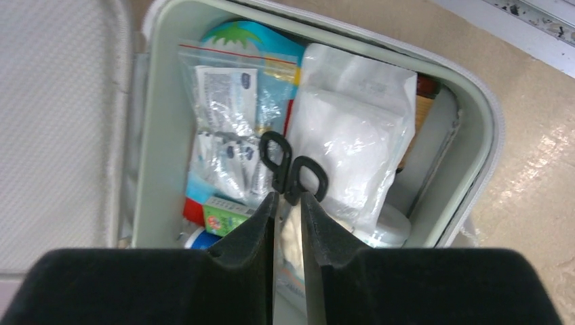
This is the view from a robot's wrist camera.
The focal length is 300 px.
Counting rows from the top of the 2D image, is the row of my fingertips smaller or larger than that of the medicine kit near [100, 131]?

Larger

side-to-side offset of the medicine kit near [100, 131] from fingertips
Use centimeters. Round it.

Left 13 centimeters

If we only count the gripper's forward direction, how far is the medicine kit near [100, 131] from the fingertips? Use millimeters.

Approx. 62 millimeters

